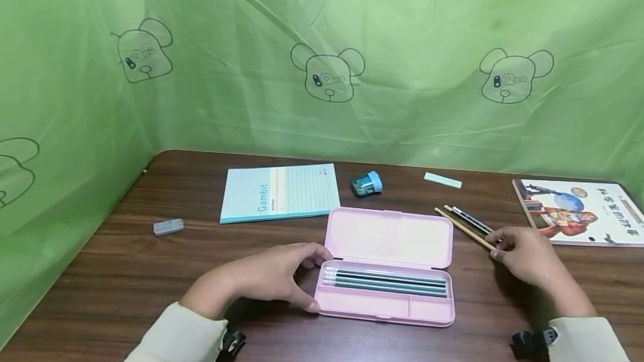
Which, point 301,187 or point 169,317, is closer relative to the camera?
point 169,317

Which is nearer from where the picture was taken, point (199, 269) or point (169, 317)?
point (169, 317)

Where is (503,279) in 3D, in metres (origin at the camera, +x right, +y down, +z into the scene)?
(0.288, 0.174, 0.553)

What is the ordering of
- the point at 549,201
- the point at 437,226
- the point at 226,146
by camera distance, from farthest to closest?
the point at 226,146 > the point at 549,201 > the point at 437,226

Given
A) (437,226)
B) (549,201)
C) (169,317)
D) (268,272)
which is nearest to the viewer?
(169,317)

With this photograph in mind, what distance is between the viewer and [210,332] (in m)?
0.42

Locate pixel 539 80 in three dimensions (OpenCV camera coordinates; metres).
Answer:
(0.372, -0.192, 0.571)

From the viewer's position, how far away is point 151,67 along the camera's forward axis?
659 millimetres

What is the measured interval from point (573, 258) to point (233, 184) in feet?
2.05

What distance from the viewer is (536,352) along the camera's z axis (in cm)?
43.7

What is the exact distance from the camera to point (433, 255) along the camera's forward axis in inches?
22.05

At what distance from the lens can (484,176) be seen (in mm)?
758

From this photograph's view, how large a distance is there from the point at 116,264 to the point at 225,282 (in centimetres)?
25.4

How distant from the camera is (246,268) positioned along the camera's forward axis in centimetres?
46.1

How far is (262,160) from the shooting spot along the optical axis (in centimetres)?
79.2

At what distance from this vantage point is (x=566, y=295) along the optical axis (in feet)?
1.39

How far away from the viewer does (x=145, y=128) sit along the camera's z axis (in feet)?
2.33

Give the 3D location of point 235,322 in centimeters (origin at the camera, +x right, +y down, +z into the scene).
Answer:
(-11.4, 21.1, 52.5)

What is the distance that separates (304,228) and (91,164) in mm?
325

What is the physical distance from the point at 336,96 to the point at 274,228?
27.7 cm

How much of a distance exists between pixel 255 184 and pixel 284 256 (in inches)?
10.33

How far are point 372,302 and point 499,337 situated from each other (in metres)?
0.18

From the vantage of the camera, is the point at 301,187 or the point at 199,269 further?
the point at 301,187
